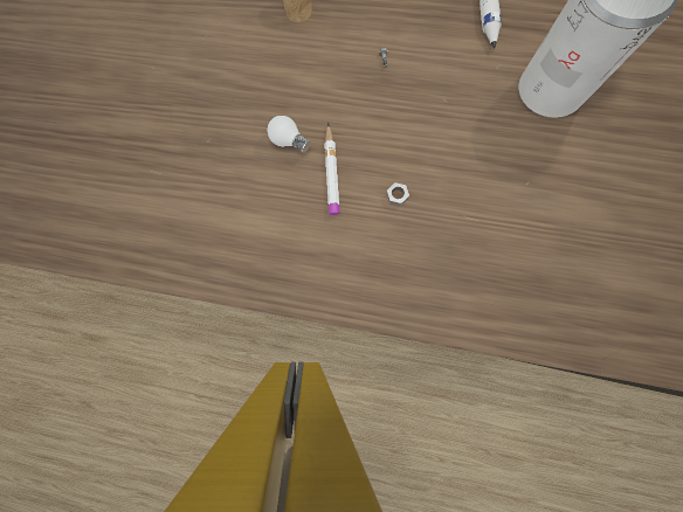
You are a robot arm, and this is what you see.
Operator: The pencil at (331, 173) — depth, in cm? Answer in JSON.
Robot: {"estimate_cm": 36.9}
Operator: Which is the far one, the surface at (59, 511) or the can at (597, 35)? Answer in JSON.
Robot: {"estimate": "surface at (59, 511)"}
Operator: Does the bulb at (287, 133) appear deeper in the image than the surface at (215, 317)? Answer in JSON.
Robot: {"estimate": false}
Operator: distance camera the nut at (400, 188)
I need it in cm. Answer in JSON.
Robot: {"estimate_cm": 36.5}
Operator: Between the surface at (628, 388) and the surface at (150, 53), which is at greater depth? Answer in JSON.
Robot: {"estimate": "surface at (628, 388)"}
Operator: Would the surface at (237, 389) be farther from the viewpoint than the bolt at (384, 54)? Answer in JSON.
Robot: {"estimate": true}
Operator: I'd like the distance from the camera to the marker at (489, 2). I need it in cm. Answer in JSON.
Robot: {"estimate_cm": 38.6}
